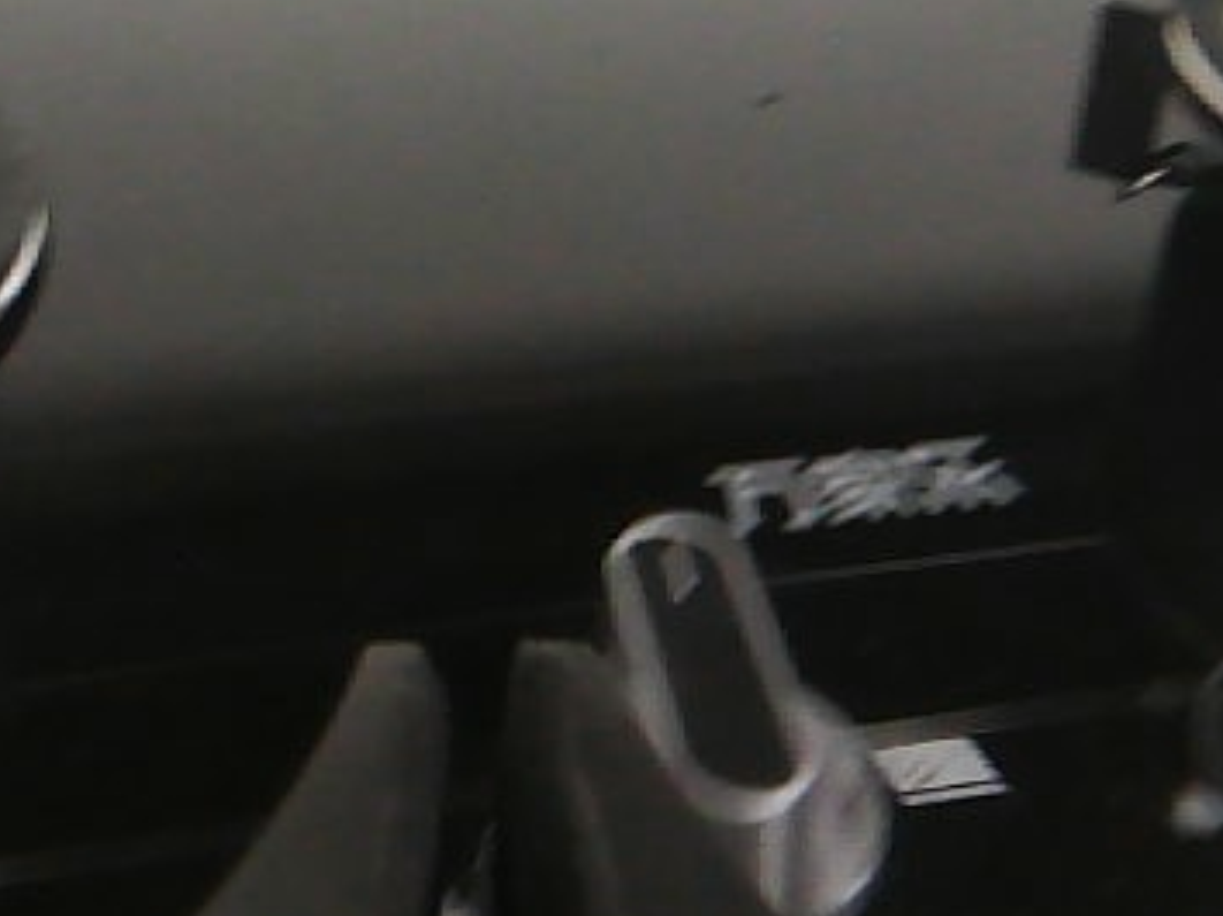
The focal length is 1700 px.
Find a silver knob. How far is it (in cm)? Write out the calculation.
Location: (775, 769)
Edge pixels: (627, 528), (856, 907)
Size in pixels = √((856 - 627)² + (907 - 528)²) = 443 px
Physical size ≈ 4.8 cm
Depth = focal length · physical size / size in pixels = 1700 · 4.8 / 443 = 18.4 cm
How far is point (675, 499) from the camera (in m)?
0.264
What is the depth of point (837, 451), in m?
0.275
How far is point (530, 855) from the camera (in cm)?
8.9
